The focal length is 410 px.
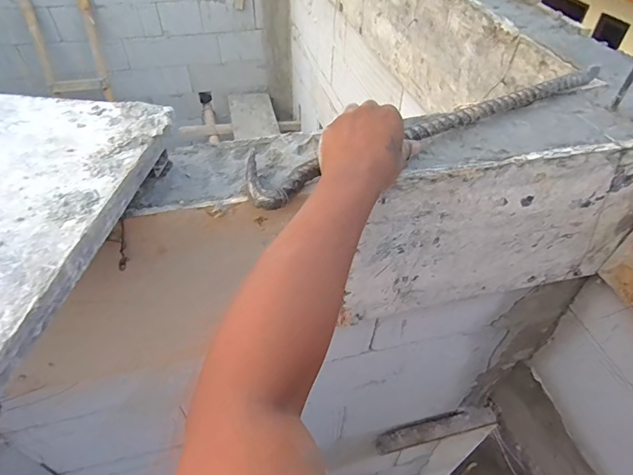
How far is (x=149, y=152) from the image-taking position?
35.2 centimetres

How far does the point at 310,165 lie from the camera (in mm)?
394

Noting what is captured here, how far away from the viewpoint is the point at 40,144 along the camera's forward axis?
1.129 feet

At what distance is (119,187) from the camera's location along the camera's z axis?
1.021ft

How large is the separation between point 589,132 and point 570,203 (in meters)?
0.087

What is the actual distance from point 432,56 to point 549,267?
723 millimetres

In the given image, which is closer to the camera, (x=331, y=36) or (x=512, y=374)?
(x=512, y=374)

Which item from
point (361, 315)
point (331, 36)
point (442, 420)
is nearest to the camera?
point (361, 315)

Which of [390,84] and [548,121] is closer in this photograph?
[548,121]

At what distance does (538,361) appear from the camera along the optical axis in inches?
33.83

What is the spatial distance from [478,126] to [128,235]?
39.5 centimetres

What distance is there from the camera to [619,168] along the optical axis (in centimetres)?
47.8

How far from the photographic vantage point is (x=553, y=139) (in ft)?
1.544

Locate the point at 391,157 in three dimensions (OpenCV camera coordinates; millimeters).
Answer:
(67, -71, 362)

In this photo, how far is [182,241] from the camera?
1.331 feet

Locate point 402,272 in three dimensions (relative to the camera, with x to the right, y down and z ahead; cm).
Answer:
(10.9, 4.5, 52.0)

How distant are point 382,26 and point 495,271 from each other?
1.097 m

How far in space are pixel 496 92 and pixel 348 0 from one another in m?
1.112

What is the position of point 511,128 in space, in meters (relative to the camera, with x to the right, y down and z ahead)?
(0.229, -0.128, 0.475)

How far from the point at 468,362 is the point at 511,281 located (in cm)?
34.7

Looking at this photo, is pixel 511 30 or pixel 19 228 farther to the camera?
pixel 511 30

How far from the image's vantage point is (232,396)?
0.203 meters

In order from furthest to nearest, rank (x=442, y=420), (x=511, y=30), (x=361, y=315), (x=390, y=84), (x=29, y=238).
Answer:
(x=390, y=84), (x=442, y=420), (x=511, y=30), (x=361, y=315), (x=29, y=238)
